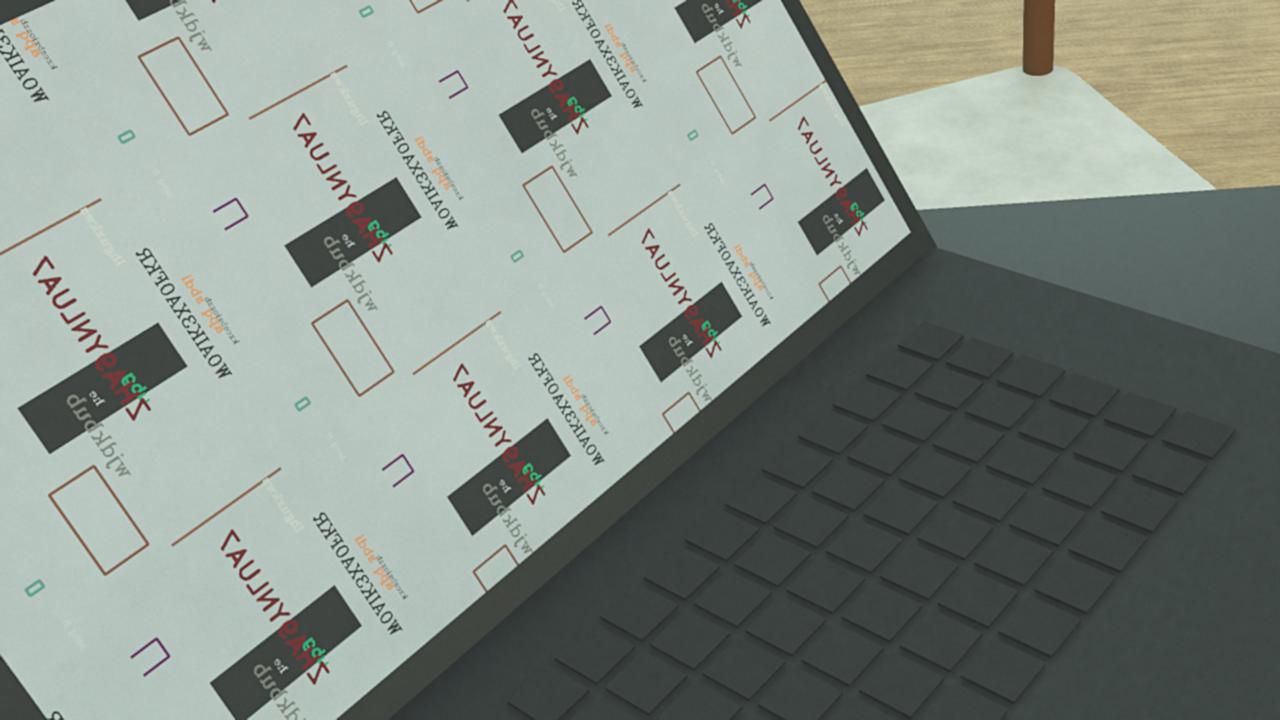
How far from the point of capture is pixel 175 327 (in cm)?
40.8

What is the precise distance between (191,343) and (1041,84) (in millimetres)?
1146

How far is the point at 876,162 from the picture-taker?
22.27 inches

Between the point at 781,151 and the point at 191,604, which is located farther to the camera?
the point at 781,151

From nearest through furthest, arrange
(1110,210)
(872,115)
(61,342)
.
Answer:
(61,342) < (1110,210) < (872,115)

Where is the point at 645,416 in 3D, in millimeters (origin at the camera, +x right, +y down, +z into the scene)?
(2, 18, 488)

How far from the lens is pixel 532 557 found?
45.8cm

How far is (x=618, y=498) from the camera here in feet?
1.568

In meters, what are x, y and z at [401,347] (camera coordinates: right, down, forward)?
(-0.068, -0.004, 0.444)

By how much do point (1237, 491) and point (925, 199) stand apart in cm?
85.4

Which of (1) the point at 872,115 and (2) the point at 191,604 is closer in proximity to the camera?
(2) the point at 191,604

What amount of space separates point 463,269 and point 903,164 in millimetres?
930

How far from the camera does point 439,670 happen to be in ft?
1.426

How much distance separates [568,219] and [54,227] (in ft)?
0.510

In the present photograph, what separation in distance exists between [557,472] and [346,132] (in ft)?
0.386

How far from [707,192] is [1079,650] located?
0.639 ft

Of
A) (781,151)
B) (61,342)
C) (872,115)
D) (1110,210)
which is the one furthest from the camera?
(872,115)

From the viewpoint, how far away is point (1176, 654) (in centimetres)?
40.5

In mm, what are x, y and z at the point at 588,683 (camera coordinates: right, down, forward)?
(-14, 89, 425)

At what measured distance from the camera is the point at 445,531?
17.42 inches

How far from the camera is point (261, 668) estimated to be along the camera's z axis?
0.406 meters

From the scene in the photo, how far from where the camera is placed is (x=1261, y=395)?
483 millimetres
